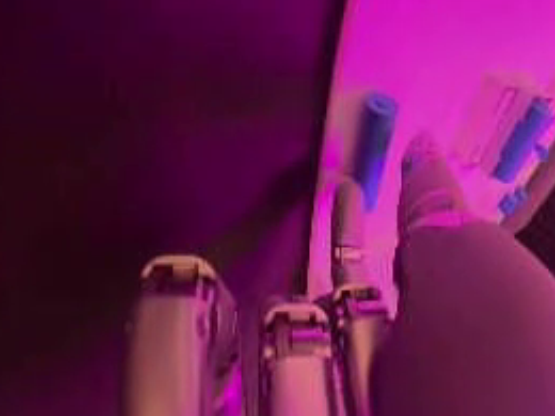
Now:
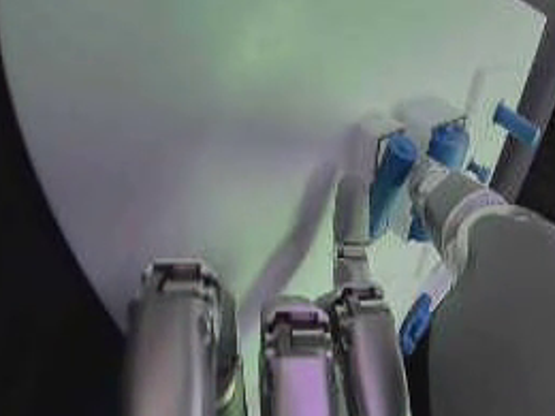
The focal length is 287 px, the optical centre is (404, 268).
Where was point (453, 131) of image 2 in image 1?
[544, 106]
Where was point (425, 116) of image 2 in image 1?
[529, 88]
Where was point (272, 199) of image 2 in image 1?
[437, 97]
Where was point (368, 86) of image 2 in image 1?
[505, 51]
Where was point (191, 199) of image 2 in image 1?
[407, 66]
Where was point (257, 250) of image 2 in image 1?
[414, 129]
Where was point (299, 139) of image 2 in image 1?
[465, 65]
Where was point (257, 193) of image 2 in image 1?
[434, 87]
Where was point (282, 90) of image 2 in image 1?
[472, 29]
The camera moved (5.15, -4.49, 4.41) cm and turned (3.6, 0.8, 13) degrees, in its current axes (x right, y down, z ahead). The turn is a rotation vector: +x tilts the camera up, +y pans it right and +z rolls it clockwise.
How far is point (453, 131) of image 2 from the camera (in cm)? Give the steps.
Match in image 1: (544, 106)
Lens distortion: too large to triangulate
Estimated depth ~ 14.8 cm
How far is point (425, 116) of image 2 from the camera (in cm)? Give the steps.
Match in image 1: (529, 88)
Lens distortion: too large to triangulate
Estimated depth ~ 14.1 cm
